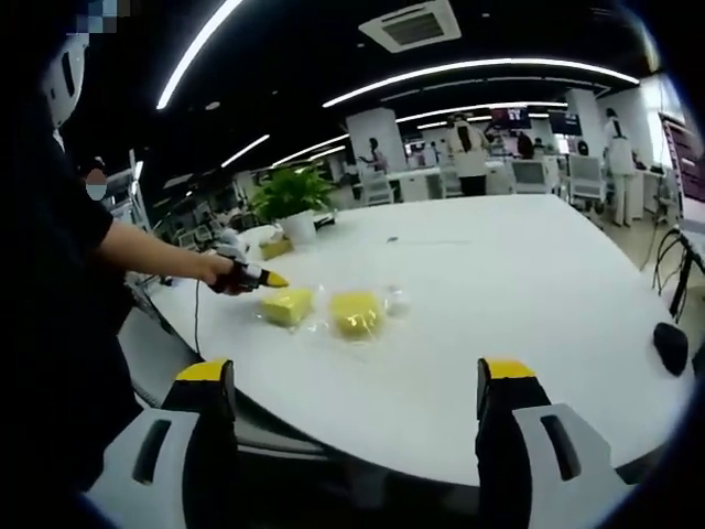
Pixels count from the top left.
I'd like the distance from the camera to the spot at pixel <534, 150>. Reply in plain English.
The depth of the spot at pixel <534, 150> is 165 centimeters.

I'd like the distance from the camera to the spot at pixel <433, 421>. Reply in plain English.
The depth of the spot at pixel <433, 421> is 19 centimeters.

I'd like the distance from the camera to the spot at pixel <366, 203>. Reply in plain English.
The depth of the spot at pixel <366, 203> is 377 centimeters.

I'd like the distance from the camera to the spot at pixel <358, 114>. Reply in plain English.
The depth of the spot at pixel <358, 114> is 490 centimeters.

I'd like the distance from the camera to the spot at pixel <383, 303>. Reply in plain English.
The depth of the spot at pixel <383, 303> is 42 centimeters.

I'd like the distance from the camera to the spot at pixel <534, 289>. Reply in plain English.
The depth of the spot at pixel <534, 289> is 31 centimeters.

